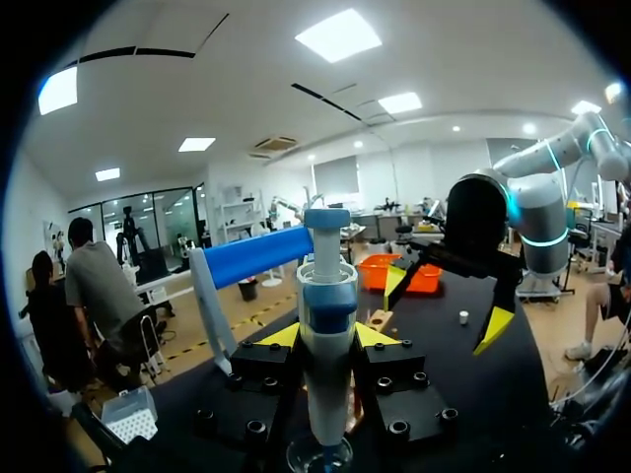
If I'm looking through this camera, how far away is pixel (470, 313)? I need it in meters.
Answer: Approximately 0.44 meters.
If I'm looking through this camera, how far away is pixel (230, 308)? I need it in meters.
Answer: Approximately 2.38 meters.
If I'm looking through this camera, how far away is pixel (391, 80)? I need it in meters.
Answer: Approximately 1.91 meters.
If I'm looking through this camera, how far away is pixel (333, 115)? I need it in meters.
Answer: Approximately 3.02 meters.
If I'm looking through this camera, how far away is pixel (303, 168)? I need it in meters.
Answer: Approximately 6.33 meters.
